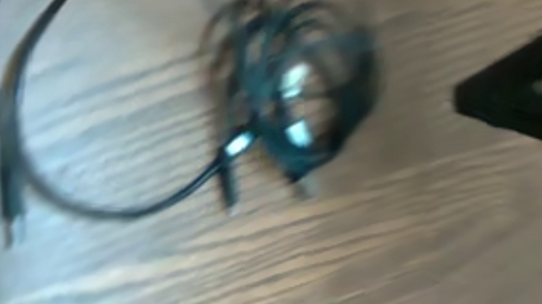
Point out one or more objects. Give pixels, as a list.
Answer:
- cables (286, 76)

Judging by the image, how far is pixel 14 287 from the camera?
328 mm

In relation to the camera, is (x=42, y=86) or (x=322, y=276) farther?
(x=322, y=276)

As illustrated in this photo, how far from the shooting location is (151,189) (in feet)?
1.214

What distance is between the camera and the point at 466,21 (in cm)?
52.1

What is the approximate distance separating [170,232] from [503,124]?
0.199 metres

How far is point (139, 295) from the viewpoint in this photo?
0.360 meters

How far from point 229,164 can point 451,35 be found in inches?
9.29

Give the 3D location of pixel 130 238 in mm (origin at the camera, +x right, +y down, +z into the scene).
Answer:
(-80, 50, 361)

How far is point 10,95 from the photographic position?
0.339 m

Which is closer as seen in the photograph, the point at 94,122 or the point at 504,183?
the point at 94,122

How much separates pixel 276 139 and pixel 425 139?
0.441ft

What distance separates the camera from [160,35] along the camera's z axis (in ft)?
1.263

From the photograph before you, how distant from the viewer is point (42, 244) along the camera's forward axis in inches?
13.31

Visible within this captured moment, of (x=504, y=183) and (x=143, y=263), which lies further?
(x=504, y=183)

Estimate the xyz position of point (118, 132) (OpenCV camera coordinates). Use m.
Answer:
(-0.088, -0.012, 0.365)

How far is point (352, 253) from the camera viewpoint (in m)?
0.435

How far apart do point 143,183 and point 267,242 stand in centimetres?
9.0
